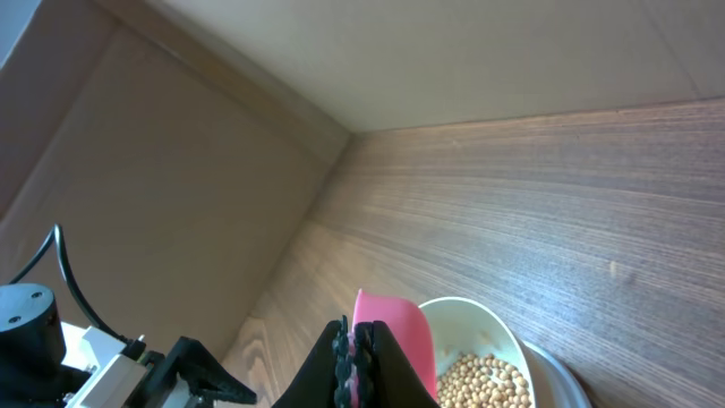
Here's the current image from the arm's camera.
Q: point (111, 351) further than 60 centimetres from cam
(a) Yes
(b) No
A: (b) No
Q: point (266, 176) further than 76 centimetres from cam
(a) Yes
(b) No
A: (a) Yes
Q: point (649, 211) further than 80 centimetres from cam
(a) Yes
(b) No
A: (b) No
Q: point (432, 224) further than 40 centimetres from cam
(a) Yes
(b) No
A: (a) Yes
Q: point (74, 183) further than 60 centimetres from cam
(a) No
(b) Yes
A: (b) Yes
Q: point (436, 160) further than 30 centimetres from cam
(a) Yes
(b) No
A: (a) Yes
